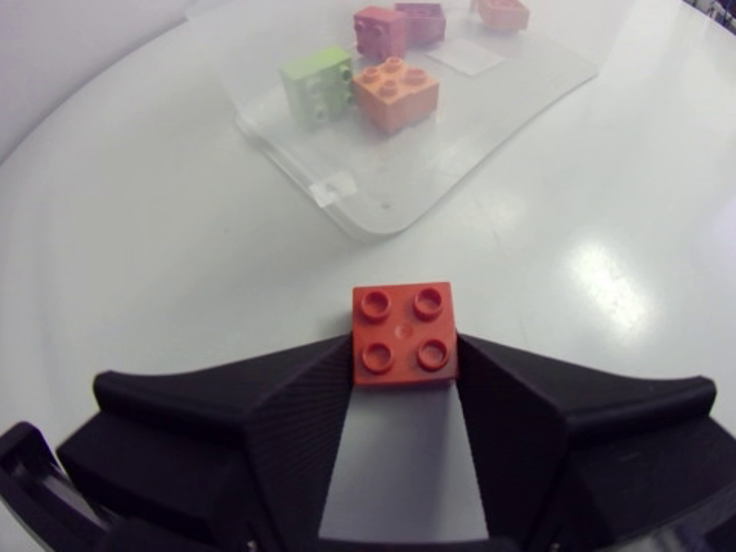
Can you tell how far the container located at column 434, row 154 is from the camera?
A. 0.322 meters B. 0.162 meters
B
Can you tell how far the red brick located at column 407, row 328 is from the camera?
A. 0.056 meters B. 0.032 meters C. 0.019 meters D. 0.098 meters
D
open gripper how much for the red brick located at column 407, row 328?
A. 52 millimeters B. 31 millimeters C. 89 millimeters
B
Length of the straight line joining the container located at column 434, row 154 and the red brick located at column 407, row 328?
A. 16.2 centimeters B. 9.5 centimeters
B
